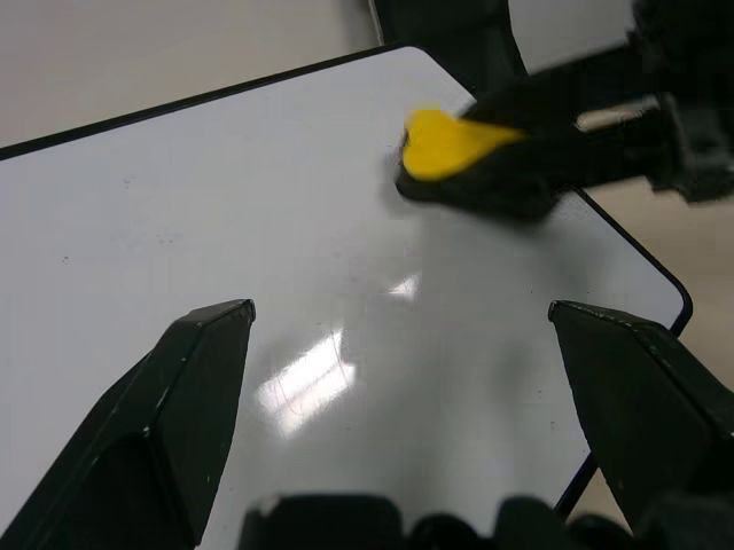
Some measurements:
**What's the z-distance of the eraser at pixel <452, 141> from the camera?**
approximately 7 inches

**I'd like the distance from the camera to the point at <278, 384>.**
approximately 5 inches

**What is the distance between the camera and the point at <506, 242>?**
approximately 8 inches

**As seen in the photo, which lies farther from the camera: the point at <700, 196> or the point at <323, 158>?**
the point at <323, 158>

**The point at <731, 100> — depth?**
approximately 5 inches

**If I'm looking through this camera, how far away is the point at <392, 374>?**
approximately 6 inches

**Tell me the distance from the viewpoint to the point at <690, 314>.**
approximately 8 inches

